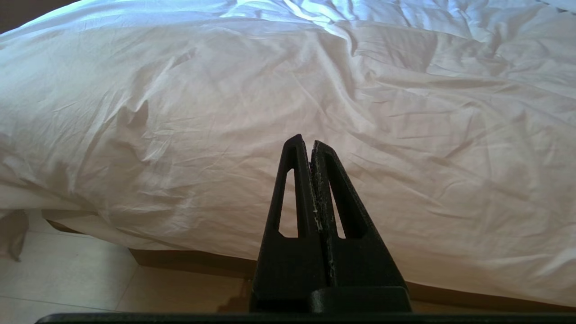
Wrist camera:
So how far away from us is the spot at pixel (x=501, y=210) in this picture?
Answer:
0.383 metres
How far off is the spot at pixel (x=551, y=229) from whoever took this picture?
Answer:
0.390 metres
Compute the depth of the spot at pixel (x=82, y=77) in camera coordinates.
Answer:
0.445 metres
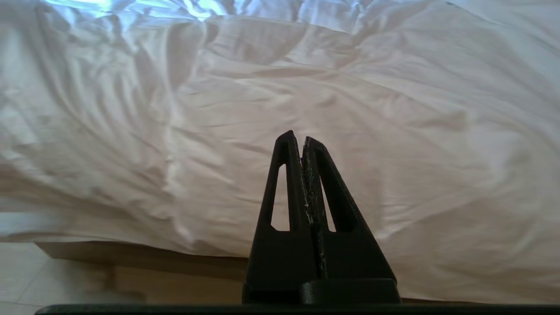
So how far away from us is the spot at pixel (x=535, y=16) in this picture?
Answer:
0.511 metres
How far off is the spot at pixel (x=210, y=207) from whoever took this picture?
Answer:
0.375 metres
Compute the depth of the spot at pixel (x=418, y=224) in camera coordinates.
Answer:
0.368 metres
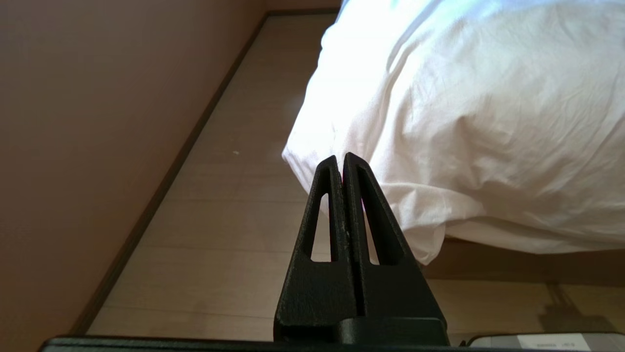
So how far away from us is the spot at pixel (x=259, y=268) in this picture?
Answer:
0.939 metres
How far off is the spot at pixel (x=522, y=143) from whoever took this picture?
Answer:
0.425 metres
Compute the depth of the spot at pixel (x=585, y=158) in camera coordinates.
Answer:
0.423 metres
